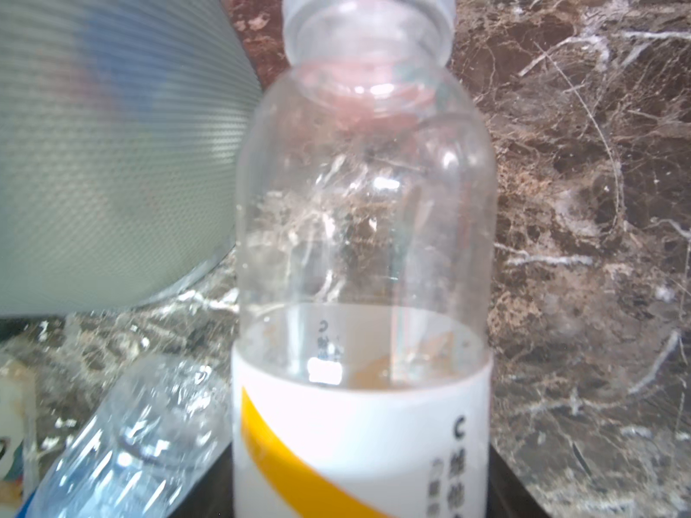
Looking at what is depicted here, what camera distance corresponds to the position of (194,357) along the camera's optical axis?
19.2cm

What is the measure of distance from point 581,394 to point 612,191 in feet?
0.376

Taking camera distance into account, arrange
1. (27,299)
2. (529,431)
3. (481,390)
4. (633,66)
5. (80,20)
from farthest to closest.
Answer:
(633,66) > (529,431) > (27,299) > (80,20) > (481,390)

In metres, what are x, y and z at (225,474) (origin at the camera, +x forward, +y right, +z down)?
(0.069, -0.028, 0.048)

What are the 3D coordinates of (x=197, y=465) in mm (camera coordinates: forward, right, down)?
(139, -71, 93)

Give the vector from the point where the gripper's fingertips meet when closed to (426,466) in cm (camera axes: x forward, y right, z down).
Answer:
(-4.1, 1.2, -1.8)

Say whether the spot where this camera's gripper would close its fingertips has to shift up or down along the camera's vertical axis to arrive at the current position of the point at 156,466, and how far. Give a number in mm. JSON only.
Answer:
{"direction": "down", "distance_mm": 33}

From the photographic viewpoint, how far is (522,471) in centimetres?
15.3

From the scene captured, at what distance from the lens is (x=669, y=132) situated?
17.1 centimetres

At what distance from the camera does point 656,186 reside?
0.167 metres

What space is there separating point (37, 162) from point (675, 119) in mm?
311

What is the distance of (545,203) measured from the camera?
0.176m

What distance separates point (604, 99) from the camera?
0.180 meters

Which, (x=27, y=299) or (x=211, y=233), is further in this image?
(x=211, y=233)

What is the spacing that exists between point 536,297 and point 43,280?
0.244 meters

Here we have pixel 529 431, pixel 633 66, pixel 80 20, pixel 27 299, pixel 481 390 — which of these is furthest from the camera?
pixel 633 66

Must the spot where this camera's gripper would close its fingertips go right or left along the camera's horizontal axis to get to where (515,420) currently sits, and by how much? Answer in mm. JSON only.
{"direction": "right", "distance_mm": 94}

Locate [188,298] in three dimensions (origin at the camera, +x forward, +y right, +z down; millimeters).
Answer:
(200, -106, 25)

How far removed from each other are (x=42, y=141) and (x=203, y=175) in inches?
2.41

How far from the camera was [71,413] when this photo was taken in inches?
7.86

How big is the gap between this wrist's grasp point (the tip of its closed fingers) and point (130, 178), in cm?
12.3

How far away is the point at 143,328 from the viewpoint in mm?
202

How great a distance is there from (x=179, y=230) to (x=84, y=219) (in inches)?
1.69

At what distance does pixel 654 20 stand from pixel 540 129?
0.099 metres

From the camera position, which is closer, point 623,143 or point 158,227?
point 158,227

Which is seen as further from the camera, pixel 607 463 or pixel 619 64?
pixel 619 64

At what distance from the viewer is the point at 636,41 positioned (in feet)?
0.602
